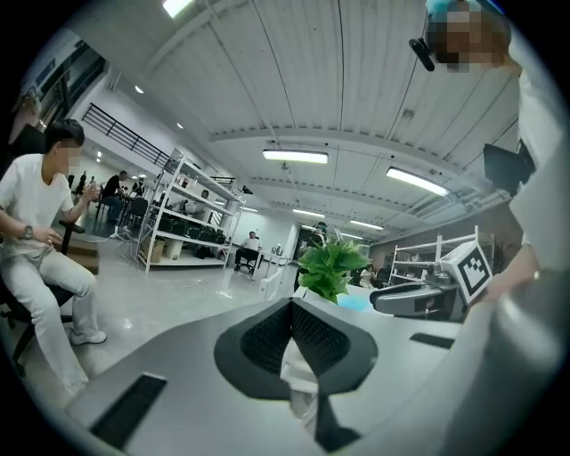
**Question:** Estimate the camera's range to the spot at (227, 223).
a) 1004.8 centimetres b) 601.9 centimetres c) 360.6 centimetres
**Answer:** c

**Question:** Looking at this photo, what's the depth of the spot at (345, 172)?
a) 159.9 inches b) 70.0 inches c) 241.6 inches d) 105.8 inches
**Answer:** d

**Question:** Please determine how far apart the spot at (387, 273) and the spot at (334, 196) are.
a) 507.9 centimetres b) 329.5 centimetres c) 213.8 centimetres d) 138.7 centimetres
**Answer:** b

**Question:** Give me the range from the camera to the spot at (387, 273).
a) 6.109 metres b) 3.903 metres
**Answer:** b

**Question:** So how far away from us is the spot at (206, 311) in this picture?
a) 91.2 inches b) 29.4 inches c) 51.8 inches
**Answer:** c

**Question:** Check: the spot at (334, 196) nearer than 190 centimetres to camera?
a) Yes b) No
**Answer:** b

